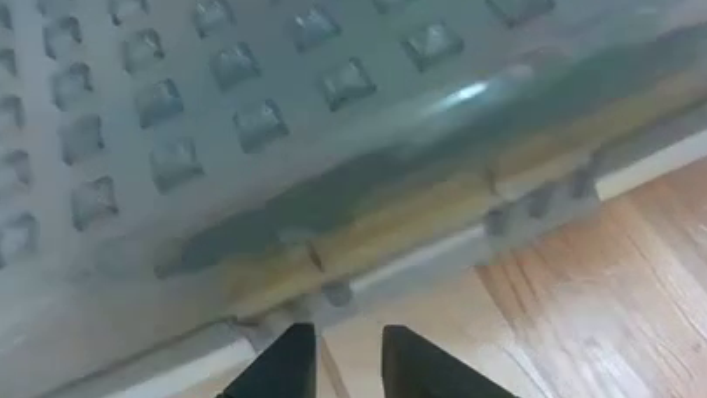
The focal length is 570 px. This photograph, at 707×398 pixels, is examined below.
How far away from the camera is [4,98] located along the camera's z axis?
4.69 inches

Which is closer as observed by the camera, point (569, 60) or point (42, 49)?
point (569, 60)

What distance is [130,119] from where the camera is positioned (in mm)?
110

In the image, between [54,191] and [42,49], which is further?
[42,49]

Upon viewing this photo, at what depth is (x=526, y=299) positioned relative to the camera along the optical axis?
0.151 metres

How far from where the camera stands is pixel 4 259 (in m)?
0.097

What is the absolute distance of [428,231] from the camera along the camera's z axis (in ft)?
0.370

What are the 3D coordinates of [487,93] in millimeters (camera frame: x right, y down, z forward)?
(22, -17, 100)

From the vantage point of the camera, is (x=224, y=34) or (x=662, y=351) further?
(x=662, y=351)

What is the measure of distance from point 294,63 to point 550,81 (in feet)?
0.148

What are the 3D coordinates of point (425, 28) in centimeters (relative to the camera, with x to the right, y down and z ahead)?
(1.2, -3.0, 10.7)

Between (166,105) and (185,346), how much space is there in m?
0.047

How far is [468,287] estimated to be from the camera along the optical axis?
154 mm

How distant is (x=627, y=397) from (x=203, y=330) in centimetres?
9.9

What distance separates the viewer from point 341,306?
0.120 meters

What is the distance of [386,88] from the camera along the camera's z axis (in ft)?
0.335

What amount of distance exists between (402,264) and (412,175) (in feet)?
0.072
